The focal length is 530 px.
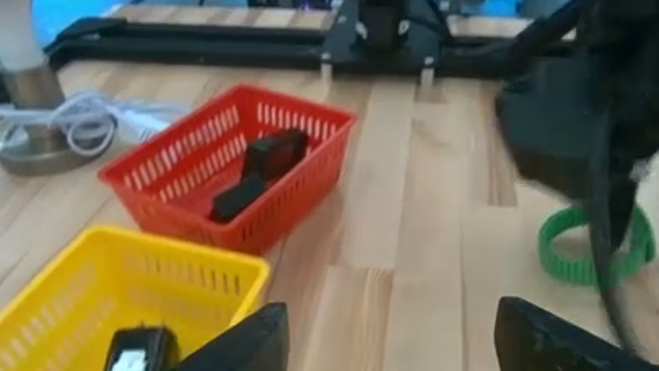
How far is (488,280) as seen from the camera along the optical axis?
0.332m

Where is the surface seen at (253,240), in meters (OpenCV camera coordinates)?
(-0.048, 0.035, 0.333)

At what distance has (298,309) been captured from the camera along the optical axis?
0.320m

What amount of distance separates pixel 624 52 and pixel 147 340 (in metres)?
0.259

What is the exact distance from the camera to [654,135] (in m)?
0.210

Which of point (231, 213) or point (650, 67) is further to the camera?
point (231, 213)

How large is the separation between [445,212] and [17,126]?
0.370m

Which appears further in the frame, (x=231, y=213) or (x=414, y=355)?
(x=231, y=213)

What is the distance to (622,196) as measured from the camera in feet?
0.959

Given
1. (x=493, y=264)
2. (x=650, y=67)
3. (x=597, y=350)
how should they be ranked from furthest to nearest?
(x=493, y=264)
(x=650, y=67)
(x=597, y=350)

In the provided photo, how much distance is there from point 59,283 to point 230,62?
380mm

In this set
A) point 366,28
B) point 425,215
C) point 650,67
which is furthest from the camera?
point 366,28

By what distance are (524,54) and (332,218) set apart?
29.3cm

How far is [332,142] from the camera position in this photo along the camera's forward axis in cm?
37.2

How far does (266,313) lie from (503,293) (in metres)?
0.261

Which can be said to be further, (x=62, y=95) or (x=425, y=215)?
(x=62, y=95)

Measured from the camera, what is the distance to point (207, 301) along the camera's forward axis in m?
0.297

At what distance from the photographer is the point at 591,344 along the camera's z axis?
79mm

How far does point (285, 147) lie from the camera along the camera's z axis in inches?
15.51

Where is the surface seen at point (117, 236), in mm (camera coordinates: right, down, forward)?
(-118, 29, 297)

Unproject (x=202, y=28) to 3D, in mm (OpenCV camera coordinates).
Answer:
(-153, -188, 661)

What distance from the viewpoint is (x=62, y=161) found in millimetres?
449

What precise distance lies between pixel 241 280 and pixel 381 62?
34.7 cm
